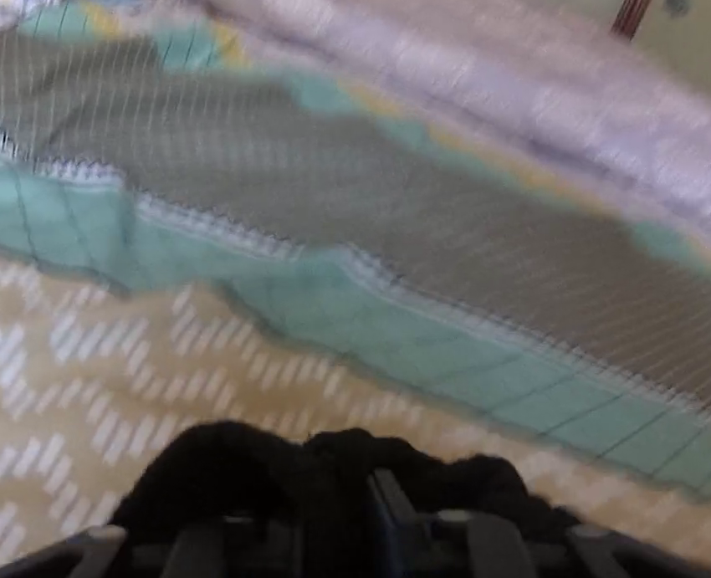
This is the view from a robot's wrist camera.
Compute the depth of point <254, 356> in camera coordinates. Tell me briefly.
Maybe 10.4 in.
What depth would a depth sensor at the camera report for point <661, 84>? Tell me briefly.
Roughly 34.0 in.
Would you say point <206, 7> is behind point <418, 278>, depth-wise, from the camera's view?
Yes
What's the range from the camera to point <431, 91>? Tell me briefly.
Close to 29.2 in.
Estimate the real-world distance between point <418, 278> and point <456, 321>. Tell me briefly.
About 1.5 in apart.
